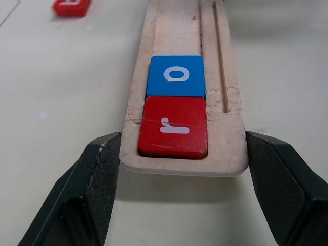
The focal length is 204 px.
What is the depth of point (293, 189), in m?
0.063
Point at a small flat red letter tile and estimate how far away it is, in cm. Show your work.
Location: (72, 7)
Opposite edges: (53, 8), (88, 8)
Apparent span = 88 − 53 = 35 px
True span ≈ 3.2 cm
Depth = focal length × true span ÷ apparent span = 204 × 3.2 ÷ 35 = 18.7 cm
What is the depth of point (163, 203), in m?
0.099
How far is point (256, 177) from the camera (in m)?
0.086
